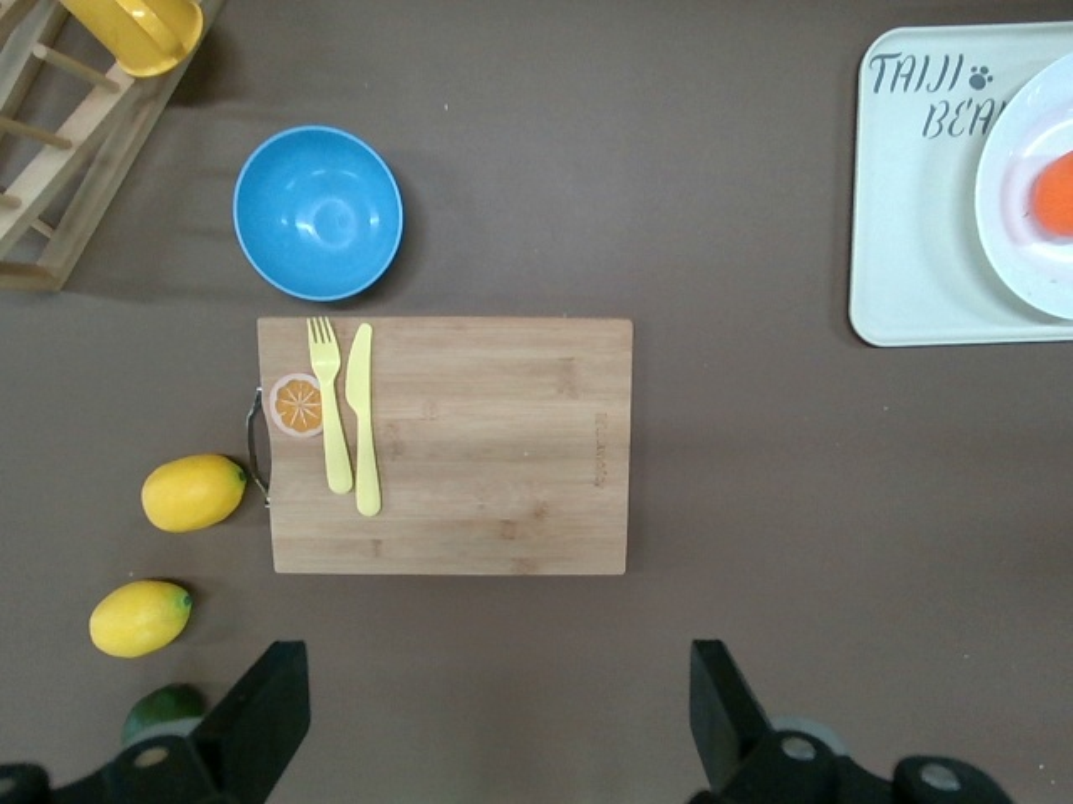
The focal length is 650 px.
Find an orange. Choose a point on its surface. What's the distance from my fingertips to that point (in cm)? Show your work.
Where the fingertips would meet: pixel (501, 654), depth ≈ 16.4 cm
Orange: pixel (295, 394), depth ≈ 57.6 cm
Forward = object depth - fingertip depth = 57.6 - 16.4 = 41.2 cm
Right of the fingertips ≈ -20.8 cm
Down from the fingertips ≈ -7.5 cm
Straight-line distance = √(forward² + right² + down²) = √(41.2² + (-20.8)² + (-7.5)²) = 46.8 cm
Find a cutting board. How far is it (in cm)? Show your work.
Position in the image: (500, 414)
Edges: (270, 445), (629, 445)
Span in pixels = 629 - 270 = 359 px
Physical span ≈ 32.4 cm
Distance from the camera = focal length · physical span / span in pixels = 650 · 32.4 / 359 = 58.7 cm
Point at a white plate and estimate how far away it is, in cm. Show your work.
Position in the image: (1030, 134)
Edges: (1024, 87), (1024, 298)
Span in pixels = 298 - 87 = 211 px
Physical span ≈ 17.9 cm
Distance from the camera = focal length · physical span / span in pixels = 650 · 17.9 / 211 = 55.1 cm
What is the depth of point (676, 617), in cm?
63.0
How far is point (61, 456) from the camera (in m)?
0.599
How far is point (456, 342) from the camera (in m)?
0.572
